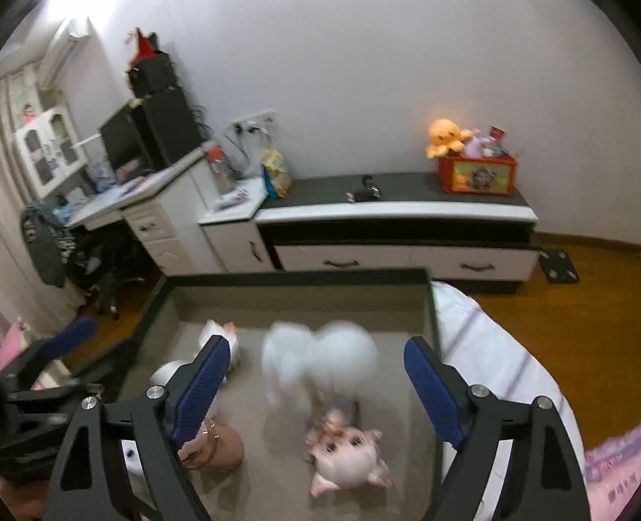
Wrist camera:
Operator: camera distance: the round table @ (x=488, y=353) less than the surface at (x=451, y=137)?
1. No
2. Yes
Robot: 2
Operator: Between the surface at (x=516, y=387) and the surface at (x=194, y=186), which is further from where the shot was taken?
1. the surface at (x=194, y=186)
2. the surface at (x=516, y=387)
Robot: 1
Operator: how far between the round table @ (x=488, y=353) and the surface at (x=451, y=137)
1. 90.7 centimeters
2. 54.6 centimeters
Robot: 1
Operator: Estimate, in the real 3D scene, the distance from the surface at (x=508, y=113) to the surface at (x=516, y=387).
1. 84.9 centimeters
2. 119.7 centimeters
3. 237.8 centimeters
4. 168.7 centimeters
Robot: 2
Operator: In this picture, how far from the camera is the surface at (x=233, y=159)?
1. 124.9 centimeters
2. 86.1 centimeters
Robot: 1
